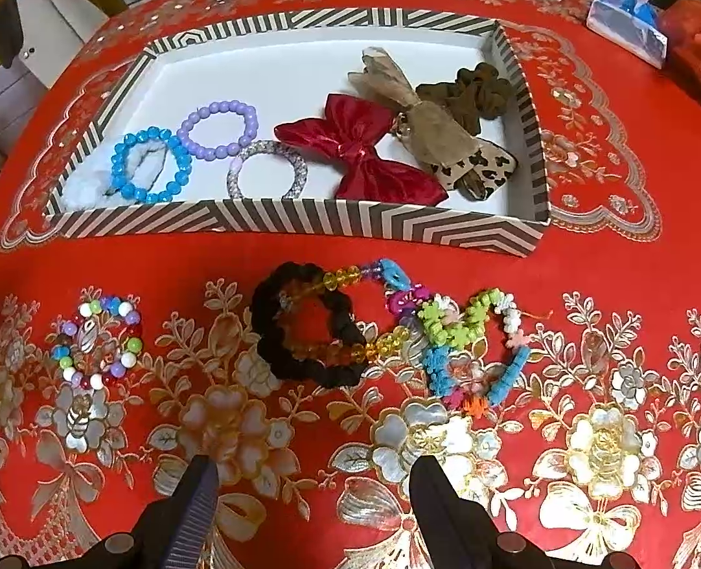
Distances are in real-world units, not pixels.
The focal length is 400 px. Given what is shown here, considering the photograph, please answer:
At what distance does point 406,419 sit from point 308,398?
50 mm

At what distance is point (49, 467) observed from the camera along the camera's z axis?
0.597 feet

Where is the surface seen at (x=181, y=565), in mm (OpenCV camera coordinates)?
(-37, 61, 66)

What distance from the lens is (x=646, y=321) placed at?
19.4 cm

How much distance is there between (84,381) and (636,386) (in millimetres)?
325

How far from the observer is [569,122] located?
0.265 metres

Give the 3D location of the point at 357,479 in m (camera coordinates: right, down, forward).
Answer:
(0.005, 0.091, 0.173)

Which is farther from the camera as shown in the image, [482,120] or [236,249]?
[482,120]

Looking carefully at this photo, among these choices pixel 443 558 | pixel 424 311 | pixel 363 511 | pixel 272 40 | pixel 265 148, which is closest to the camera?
pixel 443 558

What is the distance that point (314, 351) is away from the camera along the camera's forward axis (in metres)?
0.195

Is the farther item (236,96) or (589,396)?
(236,96)

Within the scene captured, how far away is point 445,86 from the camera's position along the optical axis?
256mm

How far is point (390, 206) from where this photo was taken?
19.1 cm

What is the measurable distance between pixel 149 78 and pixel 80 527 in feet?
1.278

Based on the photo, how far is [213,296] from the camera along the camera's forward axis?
0.221m

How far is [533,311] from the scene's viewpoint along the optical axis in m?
0.202

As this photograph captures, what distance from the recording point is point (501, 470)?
169 millimetres

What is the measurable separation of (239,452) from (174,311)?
0.304 feet

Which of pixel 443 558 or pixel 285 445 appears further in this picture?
pixel 285 445

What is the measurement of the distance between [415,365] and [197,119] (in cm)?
24.9

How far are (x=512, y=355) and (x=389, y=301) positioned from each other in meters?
0.070

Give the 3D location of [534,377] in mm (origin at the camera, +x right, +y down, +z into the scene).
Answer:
(96, 44, 187)

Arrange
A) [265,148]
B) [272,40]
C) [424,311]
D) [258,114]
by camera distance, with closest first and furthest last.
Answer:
[424,311], [265,148], [258,114], [272,40]
